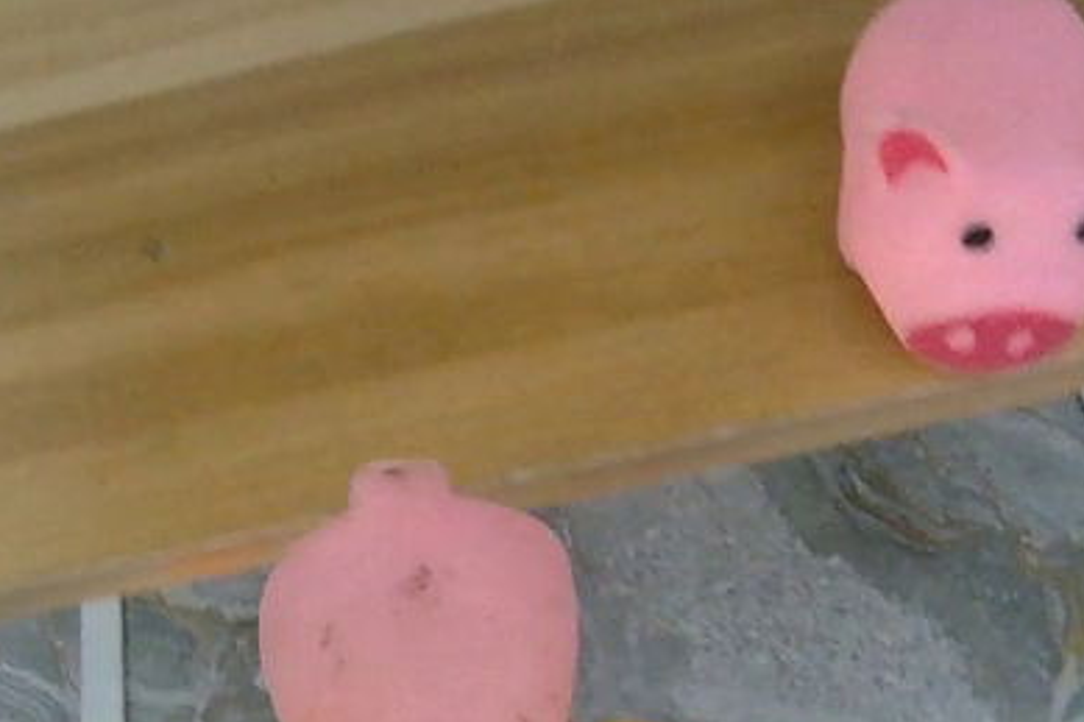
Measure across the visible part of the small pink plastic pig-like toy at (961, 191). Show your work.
Real span ~ 4.1 cm
Opposite edges: (881, 309), (1082, 17)
Span in the image = sqrt((1082 - 881)**2 + (309 - 17)**2) = 354 px
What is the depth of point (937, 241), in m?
0.118
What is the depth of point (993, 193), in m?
0.114
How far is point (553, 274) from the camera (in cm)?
14.6
